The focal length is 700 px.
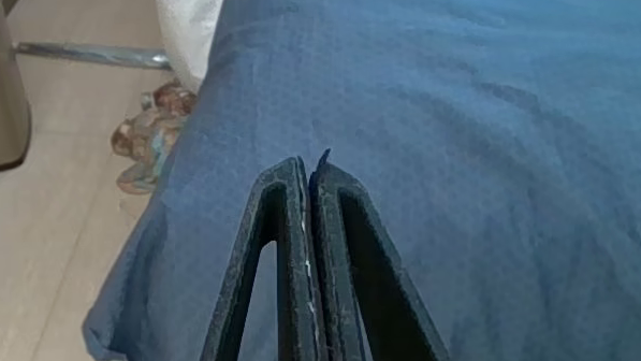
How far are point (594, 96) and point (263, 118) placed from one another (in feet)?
0.64

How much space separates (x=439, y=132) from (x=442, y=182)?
0.03m

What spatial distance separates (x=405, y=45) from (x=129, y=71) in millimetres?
985

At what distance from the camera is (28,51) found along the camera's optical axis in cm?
135.6

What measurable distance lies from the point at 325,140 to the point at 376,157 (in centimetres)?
2.9

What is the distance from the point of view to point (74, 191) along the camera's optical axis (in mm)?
1101

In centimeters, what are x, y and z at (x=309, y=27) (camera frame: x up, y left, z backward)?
(9.8, 0.8, -45.5)

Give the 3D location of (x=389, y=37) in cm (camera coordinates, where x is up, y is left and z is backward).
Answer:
(9.0, -4.2, -45.2)

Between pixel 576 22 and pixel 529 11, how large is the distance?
3.1 cm

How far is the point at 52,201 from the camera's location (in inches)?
42.63

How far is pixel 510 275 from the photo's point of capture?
0.38m

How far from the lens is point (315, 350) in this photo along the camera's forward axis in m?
0.09

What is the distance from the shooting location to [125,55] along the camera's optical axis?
53.53 inches

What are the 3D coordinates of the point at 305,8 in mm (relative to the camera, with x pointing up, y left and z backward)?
(116, 12, -475)

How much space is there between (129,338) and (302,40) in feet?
0.72

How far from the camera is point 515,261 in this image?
37.5 cm

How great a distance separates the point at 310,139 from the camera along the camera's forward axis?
39.0 cm

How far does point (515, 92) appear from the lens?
1.386ft

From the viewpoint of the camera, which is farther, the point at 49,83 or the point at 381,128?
the point at 49,83

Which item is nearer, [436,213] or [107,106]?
[436,213]

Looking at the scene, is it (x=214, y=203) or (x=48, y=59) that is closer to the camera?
(x=214, y=203)
